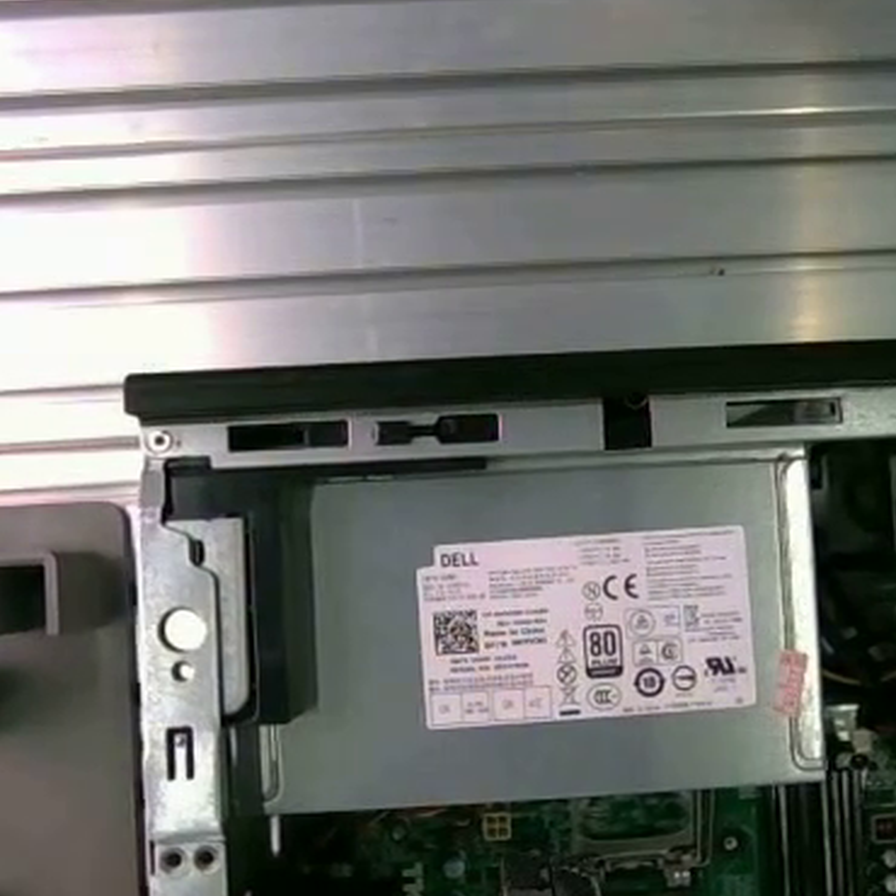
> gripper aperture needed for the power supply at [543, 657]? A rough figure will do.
4 inches.
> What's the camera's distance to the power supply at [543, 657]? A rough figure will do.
9 inches.
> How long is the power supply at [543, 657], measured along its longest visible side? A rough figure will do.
6 inches.
